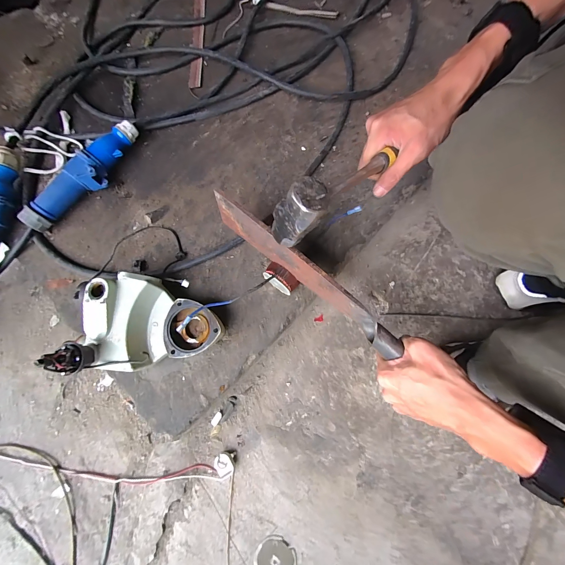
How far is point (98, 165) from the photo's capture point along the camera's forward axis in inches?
18.54

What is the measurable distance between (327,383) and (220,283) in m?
0.238

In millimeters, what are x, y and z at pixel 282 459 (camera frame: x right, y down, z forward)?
(0, 266, 413)

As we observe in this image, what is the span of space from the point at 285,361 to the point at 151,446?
0.790ft

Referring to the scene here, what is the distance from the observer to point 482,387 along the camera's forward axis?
381 millimetres

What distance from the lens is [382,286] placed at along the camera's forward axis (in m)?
0.489

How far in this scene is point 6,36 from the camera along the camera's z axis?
2.112 ft

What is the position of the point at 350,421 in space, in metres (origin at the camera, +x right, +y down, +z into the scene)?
(0.105, 0.217, 0.427)

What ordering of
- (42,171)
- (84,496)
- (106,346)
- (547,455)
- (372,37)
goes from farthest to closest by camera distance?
(372,37) > (42,171) > (84,496) > (106,346) > (547,455)

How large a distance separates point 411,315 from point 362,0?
0.693 m

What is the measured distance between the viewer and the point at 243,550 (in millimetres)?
383

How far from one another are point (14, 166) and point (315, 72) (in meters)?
0.592

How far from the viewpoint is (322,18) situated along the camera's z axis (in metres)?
0.611

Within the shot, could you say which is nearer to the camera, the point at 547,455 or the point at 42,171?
the point at 547,455

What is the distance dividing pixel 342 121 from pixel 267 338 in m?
0.423

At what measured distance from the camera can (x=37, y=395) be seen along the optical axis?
0.453m

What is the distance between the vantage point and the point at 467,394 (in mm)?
270

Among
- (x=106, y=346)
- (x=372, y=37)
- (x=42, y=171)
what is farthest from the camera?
(x=372, y=37)

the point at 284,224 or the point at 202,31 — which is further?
the point at 202,31

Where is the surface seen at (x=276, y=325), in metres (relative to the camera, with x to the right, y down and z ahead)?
(-0.009, 0.066, 0.421)

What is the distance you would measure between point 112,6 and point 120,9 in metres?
0.027

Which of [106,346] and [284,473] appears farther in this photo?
[284,473]

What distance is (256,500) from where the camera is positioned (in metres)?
0.401
